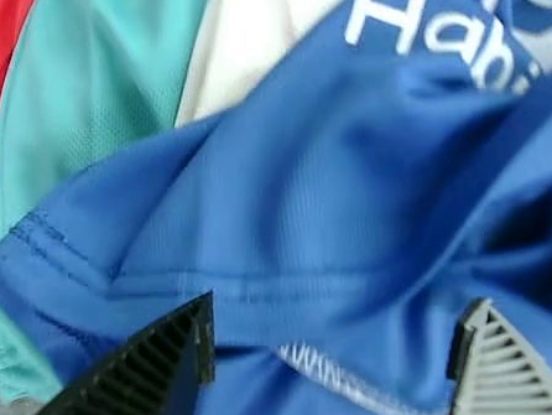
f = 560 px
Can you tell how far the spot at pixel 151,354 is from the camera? 108 mm, roughly.
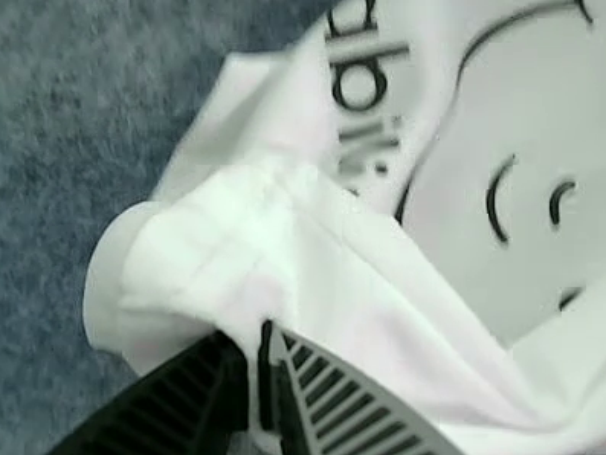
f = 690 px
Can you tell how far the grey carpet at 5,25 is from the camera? 183 mm, roughly.
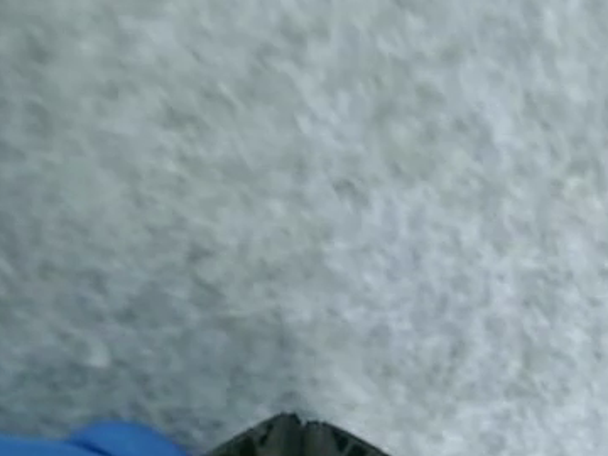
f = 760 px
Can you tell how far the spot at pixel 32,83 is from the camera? 138 mm, roughly.
